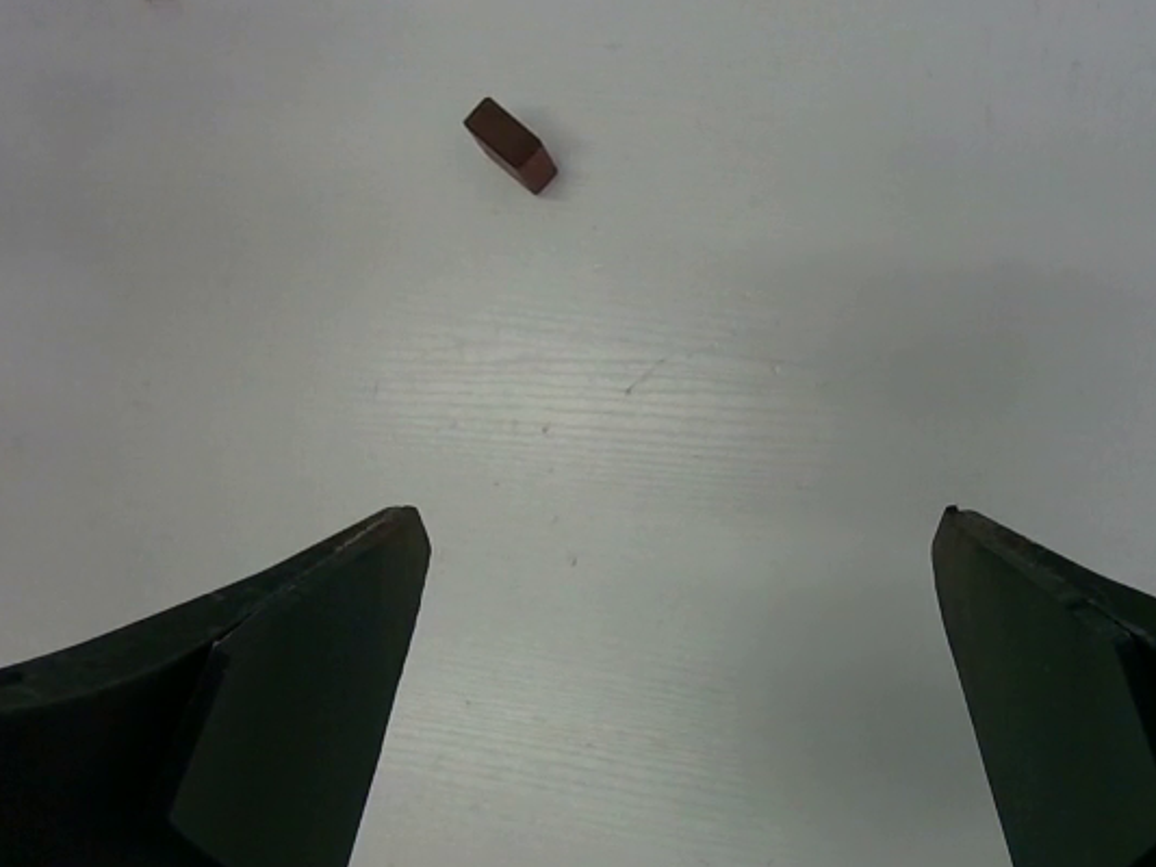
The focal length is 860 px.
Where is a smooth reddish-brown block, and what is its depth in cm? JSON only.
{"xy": [499, 135], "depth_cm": 31.4}
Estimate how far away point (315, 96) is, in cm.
35.5
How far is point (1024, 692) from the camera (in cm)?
10.9
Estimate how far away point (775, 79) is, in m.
0.338
